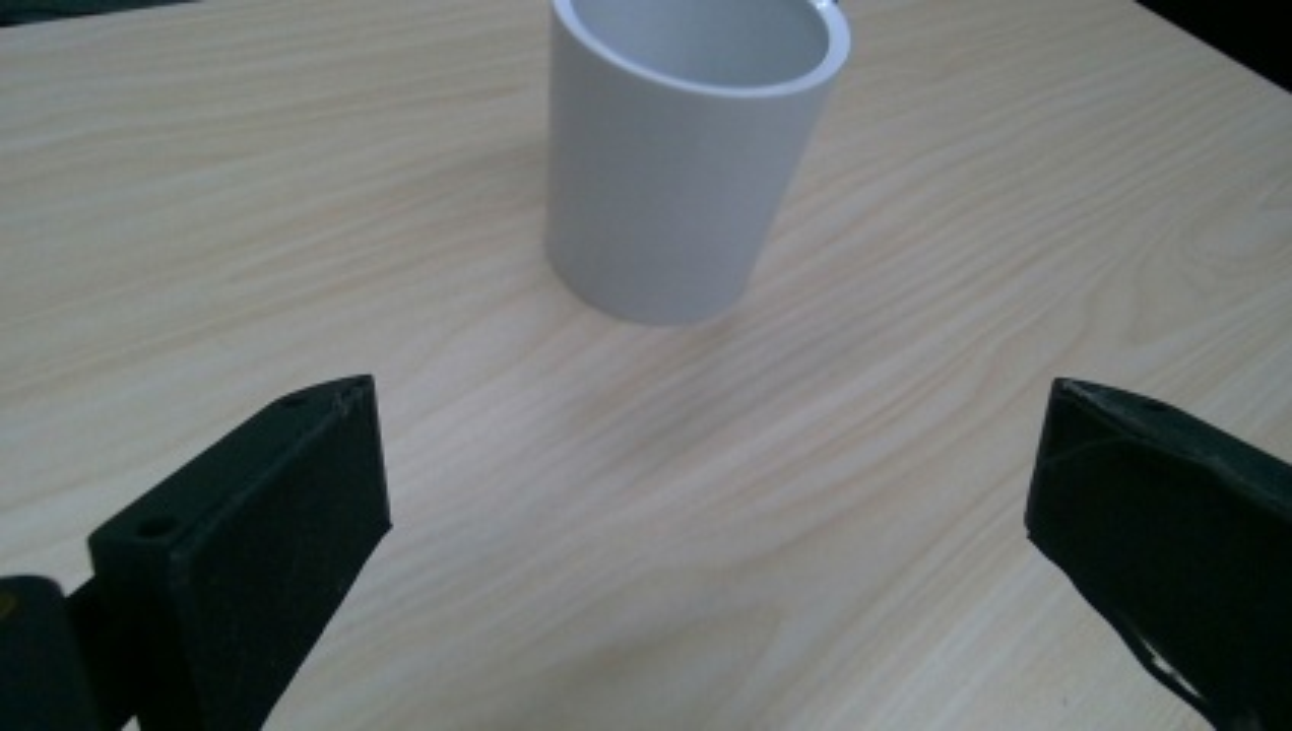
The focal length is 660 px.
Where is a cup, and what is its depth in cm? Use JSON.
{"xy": [693, 156], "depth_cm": 18.8}
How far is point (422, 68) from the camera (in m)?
0.31
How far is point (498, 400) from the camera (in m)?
0.21
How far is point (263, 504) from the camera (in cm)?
6.4
